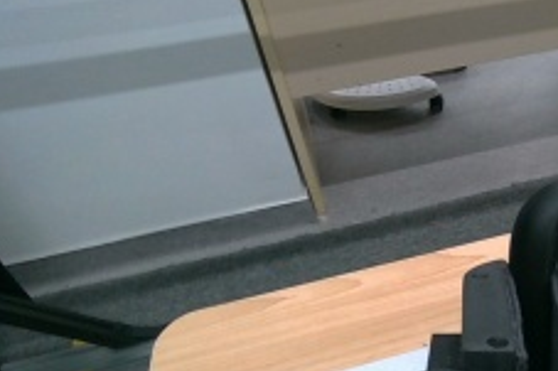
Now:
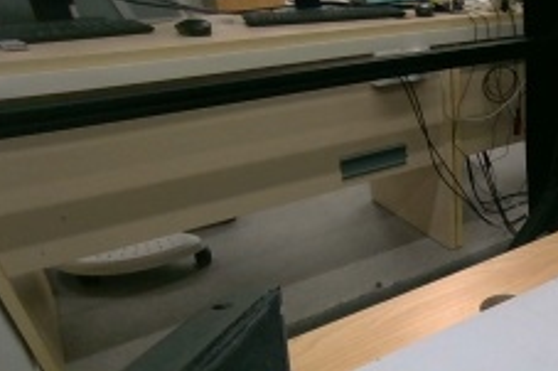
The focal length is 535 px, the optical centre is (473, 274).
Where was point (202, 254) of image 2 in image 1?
[436, 100]
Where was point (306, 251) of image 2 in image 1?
[535, 110]
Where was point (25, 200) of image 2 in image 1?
[312, 22]
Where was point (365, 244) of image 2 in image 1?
out of view
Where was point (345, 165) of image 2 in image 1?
out of view
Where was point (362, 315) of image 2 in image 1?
out of view
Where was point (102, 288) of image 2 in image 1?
[347, 122]
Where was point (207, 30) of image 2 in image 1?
out of view
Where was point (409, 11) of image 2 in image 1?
out of view
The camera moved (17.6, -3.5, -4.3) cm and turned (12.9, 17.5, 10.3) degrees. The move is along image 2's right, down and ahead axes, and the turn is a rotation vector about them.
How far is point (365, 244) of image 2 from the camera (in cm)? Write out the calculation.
Match in image 1: out of view, so can't triangulate
Depth ≈ 189.7 cm
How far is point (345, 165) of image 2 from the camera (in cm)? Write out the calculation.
Match in image 1: out of view, so can't triangulate
Depth ≈ 149.8 cm
